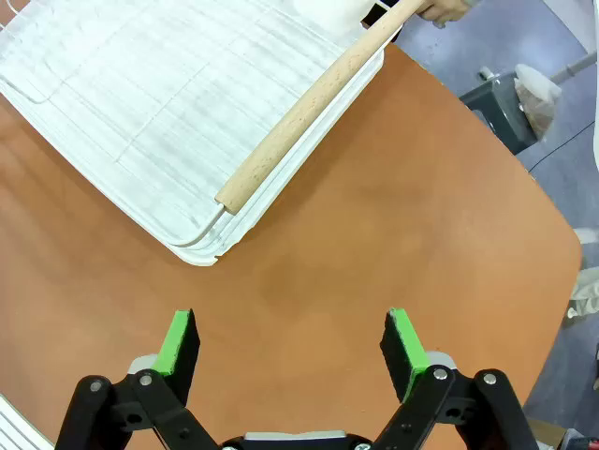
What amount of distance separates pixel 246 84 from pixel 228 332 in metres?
0.244

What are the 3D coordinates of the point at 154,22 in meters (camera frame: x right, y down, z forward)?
(-0.168, -0.242, 0.316)

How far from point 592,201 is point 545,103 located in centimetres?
96.3

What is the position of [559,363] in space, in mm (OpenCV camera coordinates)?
(1221, 621, 1178)

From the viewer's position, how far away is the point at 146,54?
1.015 feet

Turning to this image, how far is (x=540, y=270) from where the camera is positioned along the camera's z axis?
14.62 inches

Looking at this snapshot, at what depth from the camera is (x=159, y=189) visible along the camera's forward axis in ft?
0.972

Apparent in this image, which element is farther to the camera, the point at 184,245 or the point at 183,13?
the point at 183,13

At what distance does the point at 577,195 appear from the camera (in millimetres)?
1348

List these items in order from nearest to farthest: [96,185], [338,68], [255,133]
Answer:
[338,68] < [96,185] < [255,133]

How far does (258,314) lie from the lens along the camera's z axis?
30.2 cm

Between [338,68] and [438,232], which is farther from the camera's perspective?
[438,232]

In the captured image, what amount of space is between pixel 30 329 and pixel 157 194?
0.647 feet

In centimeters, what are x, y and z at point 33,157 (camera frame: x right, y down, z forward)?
(-28.3, -7.8, 27.4)

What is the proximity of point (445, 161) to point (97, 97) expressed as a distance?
0.388m

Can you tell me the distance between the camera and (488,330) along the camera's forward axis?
345mm

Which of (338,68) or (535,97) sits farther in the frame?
(535,97)

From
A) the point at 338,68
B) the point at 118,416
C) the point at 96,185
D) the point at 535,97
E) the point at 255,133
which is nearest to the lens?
the point at 118,416

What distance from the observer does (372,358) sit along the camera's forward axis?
0.316 metres

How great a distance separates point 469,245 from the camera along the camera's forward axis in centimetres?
35.2

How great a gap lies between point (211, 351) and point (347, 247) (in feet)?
0.529

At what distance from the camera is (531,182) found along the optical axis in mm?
385

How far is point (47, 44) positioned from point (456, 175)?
52.4cm
